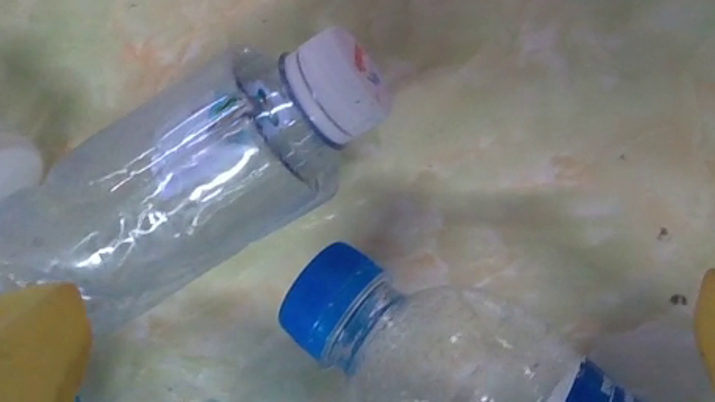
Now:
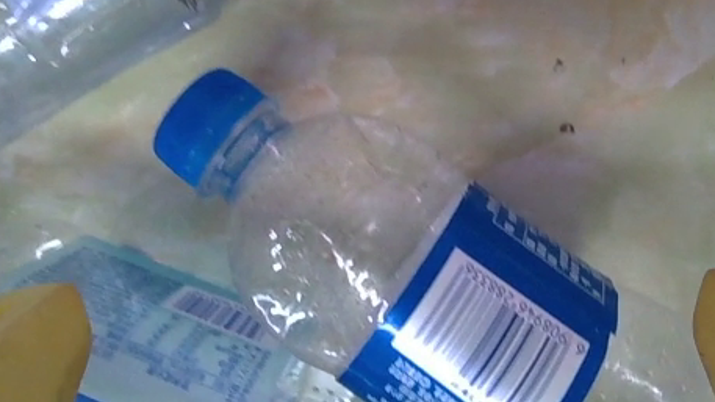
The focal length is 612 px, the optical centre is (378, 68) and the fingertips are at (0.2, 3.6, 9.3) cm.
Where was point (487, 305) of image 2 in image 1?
out of view
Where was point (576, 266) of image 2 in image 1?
out of view
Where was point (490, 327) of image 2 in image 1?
out of view
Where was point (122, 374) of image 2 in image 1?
out of view
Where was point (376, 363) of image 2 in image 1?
out of view
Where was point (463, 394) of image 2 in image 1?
out of view
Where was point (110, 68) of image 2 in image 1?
[241, 242]
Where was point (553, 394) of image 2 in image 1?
out of view
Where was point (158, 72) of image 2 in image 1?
[279, 242]
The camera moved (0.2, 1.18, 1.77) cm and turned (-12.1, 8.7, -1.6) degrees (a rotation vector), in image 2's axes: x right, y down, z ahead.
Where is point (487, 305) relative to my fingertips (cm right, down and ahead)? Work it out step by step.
Match in image 1: out of view, so can't triangulate
Estimated depth ≈ 12.2 cm
Right of the camera = (x − centre x) × depth / focal length = (487 − 378) × 12.2 / 612 = 2.2 cm
Down from the camera = (y − centre y) × depth / focal length = (305 − 68) × 12.2 / 612 = 4.7 cm
From the fingertips = (right, down, depth) − fingertips = (2.2, 4.7, 12.2) − (0.2, 3.6, 9.3) = (2.0, 1.1, 2.9) cm
Would closing now pinch that exact spot? no
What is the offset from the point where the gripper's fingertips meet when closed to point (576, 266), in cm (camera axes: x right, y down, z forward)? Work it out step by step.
Match in image 1: out of view, so can't triangulate
Estimated depth ≈ 13.7 cm
Right of the camera = (x − centre x) × depth / focal length = (576 − 378) × 13.7 / 612 = 4.4 cm
Down from the camera = (y − centre y) × depth / focal length = (266 − 68) × 13.7 / 612 = 4.4 cm
From the fingertips = (right, down, depth) − fingertips = (4.4, 4.4, 13.7) − (0.2, 3.6, 9.3) = (4.2, 0.8, 4.4) cm
Would closing now pinch that exact spot? no
